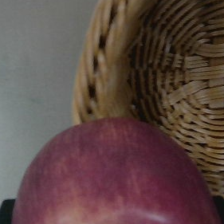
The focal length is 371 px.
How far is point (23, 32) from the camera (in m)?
0.247
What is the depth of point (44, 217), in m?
0.108
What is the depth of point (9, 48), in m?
0.250
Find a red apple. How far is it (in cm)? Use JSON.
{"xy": [119, 198], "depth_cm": 10.4}
